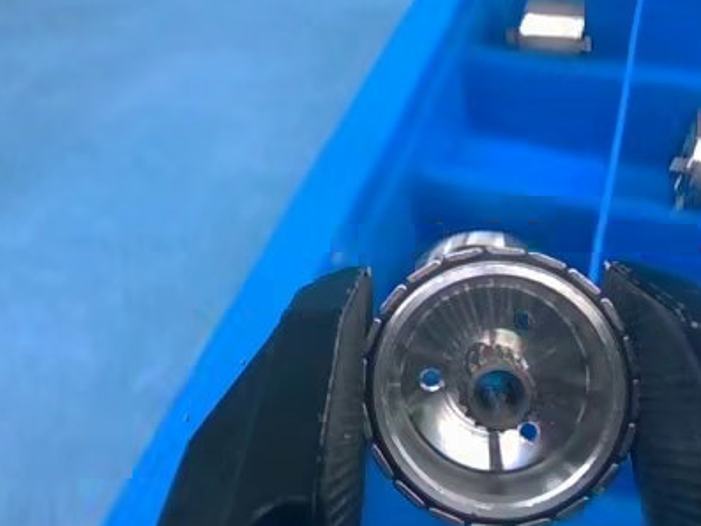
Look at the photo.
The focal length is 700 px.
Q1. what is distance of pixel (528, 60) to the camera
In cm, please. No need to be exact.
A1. 21 cm or so.

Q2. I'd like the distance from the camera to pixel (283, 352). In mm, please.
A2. Maybe 81 mm.

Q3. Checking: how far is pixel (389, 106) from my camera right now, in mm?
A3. Depth: 175 mm.

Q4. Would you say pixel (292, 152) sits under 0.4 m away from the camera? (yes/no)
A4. yes

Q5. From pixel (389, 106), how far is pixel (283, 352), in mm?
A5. About 108 mm apart.

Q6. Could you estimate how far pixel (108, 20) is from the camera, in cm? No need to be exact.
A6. 34 cm from the camera.

